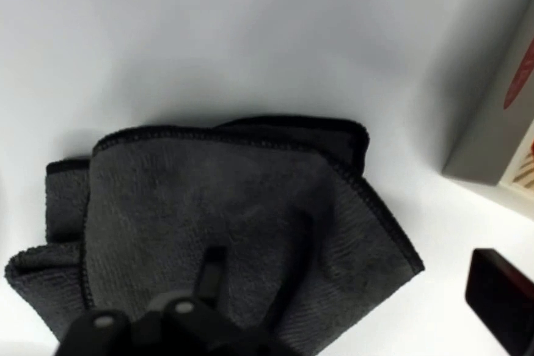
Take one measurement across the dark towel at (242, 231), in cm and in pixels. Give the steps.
Physical size ≈ 18.1 cm
Edges: (47, 215), (411, 246)
Size in the image = √((411 - 47)² + (246 - 215)²) = 365 px
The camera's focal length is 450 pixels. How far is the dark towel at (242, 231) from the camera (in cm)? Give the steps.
Depth = focal length · physical size / size in the image = 450 · 18.1 / 365 = 22.3 cm
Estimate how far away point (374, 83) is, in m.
0.237
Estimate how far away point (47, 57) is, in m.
0.236
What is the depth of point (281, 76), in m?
0.237
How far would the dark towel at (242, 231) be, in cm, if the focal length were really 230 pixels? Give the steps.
Depth = focal length · physical size / size in the image = 230 · 18.1 / 365 = 11.4 cm
